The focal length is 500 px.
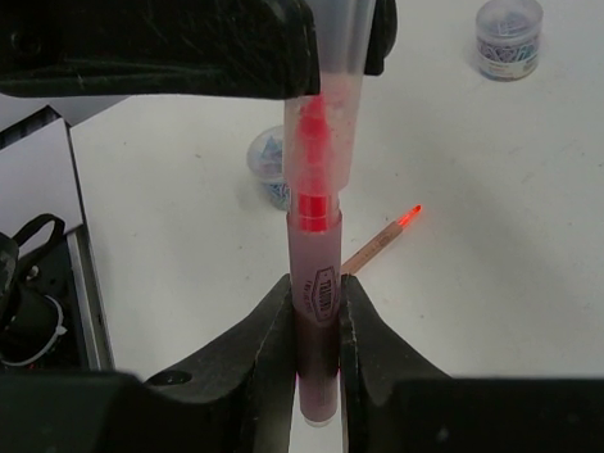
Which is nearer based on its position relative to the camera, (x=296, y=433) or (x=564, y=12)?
(x=296, y=433)

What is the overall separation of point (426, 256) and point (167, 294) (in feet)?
0.761

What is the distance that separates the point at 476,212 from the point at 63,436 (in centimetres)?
40.9

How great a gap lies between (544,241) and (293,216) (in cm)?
33.7

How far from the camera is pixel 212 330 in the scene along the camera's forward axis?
42.7 centimetres

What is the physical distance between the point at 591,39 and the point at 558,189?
0.601 feet

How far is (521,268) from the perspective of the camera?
0.371m

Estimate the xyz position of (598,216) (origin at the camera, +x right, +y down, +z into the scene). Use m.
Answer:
(0.231, -0.008, 0.373)

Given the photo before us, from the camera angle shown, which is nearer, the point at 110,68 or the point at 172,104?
the point at 110,68

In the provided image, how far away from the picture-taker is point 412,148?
1.520ft

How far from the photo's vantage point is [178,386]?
0.071m

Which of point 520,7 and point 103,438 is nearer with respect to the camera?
point 103,438

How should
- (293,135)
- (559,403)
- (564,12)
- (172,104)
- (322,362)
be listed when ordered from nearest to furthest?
(559,403)
(293,135)
(322,362)
(564,12)
(172,104)

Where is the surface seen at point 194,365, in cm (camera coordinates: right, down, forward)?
(-1.8, 2.3, 8.4)

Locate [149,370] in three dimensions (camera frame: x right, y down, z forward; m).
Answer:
(-0.126, 0.119, 0.426)

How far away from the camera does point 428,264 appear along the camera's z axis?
1.301 feet

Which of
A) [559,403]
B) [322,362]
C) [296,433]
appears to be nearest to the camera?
[559,403]

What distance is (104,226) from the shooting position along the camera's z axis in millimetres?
532

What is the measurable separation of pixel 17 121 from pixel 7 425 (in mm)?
730

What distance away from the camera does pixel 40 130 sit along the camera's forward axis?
0.655 m

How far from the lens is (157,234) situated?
504 mm

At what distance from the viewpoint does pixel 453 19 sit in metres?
0.538

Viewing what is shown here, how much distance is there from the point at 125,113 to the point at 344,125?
596mm
